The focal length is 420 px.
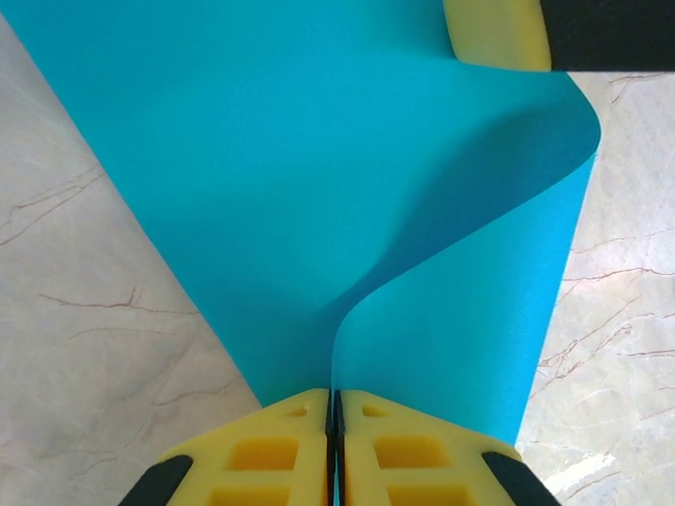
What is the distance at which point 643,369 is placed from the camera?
4.55 inches

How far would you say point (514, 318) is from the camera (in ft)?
0.339

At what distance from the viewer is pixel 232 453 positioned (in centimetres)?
6.6

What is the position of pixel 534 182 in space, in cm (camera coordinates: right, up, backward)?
(5.0, 1.8, -10.2)

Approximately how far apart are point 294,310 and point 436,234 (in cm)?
3.8

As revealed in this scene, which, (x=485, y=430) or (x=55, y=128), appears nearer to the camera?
(x=55, y=128)

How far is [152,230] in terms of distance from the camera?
0.273 feet

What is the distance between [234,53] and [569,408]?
12.1cm

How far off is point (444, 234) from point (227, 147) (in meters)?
0.053

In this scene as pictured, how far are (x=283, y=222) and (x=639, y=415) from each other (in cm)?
11.5

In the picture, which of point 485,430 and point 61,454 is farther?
point 485,430

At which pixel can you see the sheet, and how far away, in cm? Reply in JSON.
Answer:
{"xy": [316, 179], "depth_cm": 9.0}

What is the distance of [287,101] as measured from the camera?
0.286 feet

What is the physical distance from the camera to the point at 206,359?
88mm

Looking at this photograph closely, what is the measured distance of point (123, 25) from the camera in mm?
78

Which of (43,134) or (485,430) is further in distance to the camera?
(485,430)

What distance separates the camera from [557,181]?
10.3 cm

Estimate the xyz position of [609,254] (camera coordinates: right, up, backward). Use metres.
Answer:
(0.074, 0.000, -0.110)
